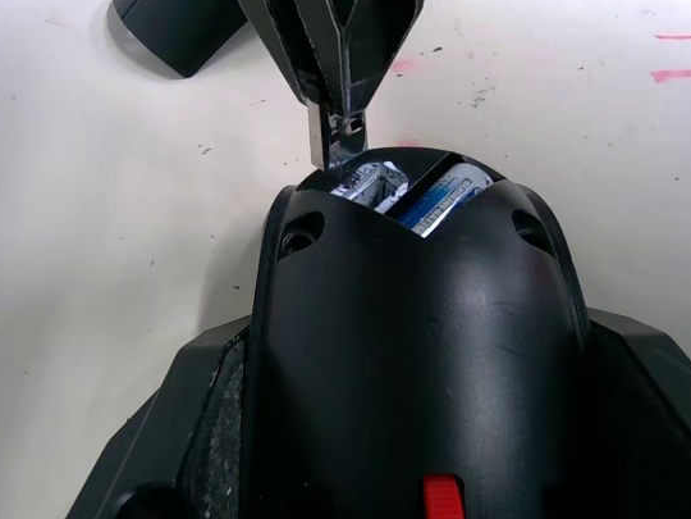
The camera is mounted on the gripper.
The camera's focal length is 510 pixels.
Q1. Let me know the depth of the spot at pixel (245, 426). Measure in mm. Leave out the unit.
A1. 74

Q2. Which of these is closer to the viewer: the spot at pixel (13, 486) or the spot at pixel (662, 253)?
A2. spot at pixel (13, 486)

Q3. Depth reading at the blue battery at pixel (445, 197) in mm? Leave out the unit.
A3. 99

